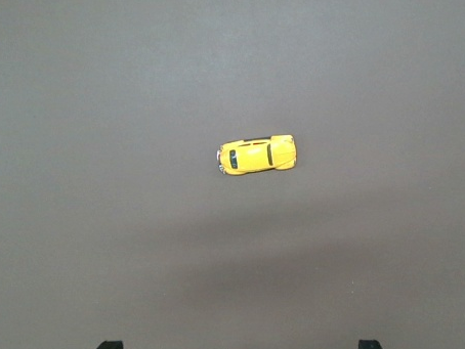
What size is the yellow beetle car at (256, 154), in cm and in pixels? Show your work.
True size ≈ 10.9 cm
Edge pixels: (217, 159), (295, 150)
Size in pixels = √((295 − 217)² + (159 − 150)²) = 79 px
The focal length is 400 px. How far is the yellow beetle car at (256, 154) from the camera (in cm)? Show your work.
Depth = focal length × true size ÷ size in pixels = 400 × 10.9 ÷ 79 = 55.2 cm
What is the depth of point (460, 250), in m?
0.61
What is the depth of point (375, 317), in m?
0.63
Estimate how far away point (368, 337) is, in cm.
63.3
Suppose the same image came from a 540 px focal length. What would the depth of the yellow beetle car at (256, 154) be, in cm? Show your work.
Depth = focal length × true size ÷ size in pixels = 540 × 10.9 ÷ 79 = 74.5 cm
